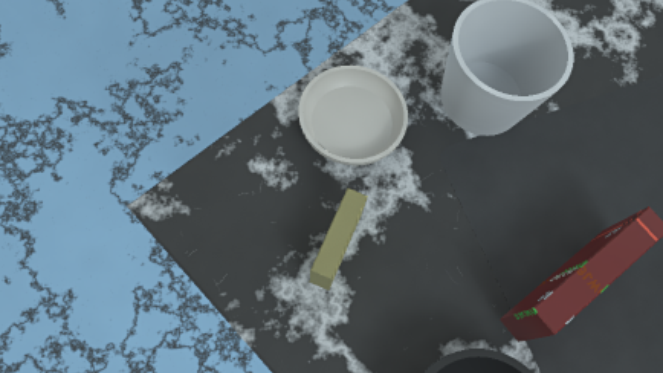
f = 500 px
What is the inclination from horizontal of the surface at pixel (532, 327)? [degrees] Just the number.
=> 90
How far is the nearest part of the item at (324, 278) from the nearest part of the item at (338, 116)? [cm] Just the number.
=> 2.7
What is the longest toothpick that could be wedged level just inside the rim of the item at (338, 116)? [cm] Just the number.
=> 6.9
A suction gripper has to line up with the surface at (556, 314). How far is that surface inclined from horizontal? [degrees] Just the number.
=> 0
